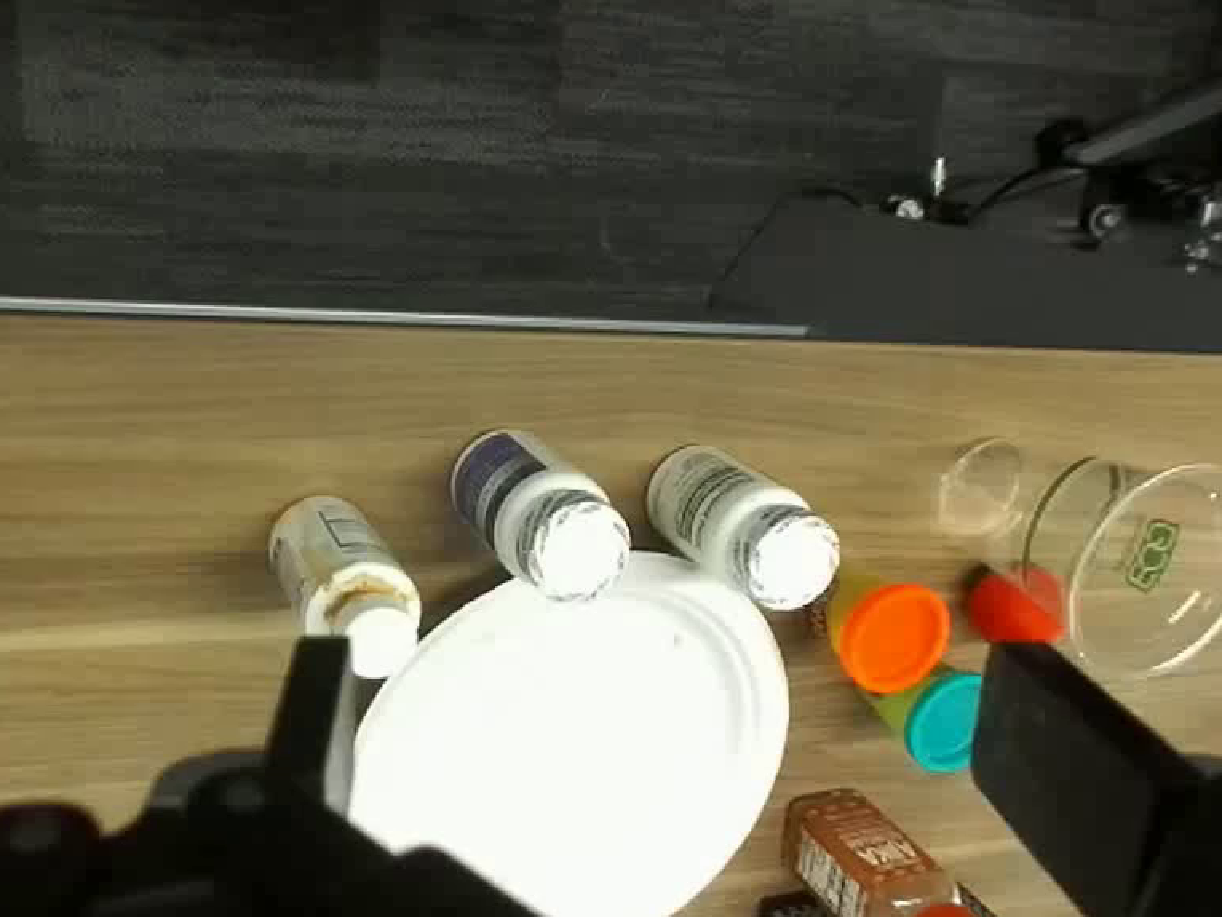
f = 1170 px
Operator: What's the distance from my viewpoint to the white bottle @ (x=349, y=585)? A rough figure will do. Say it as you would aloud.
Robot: four hundred four millimetres
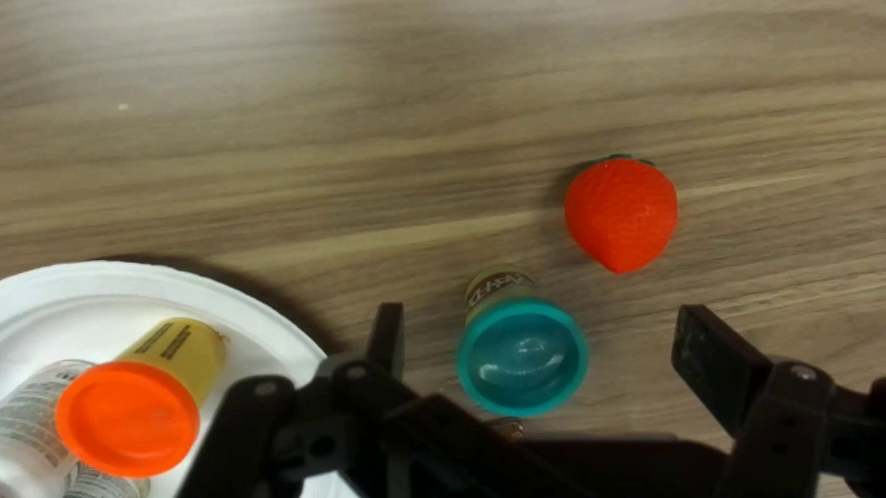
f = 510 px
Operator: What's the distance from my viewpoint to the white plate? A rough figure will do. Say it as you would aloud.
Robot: two hundred twenty-seven millimetres
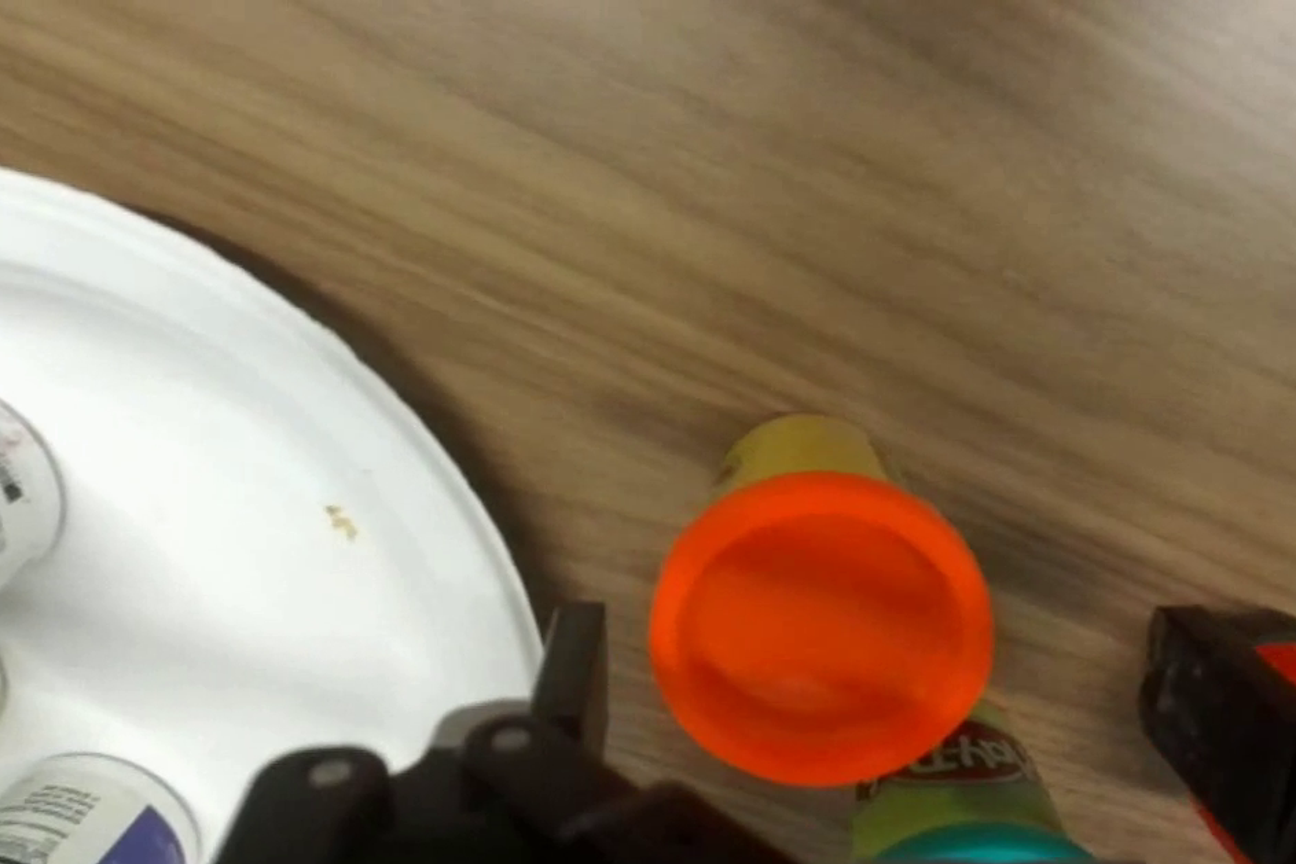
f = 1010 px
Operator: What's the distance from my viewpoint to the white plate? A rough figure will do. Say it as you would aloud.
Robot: two hundred eighteen millimetres
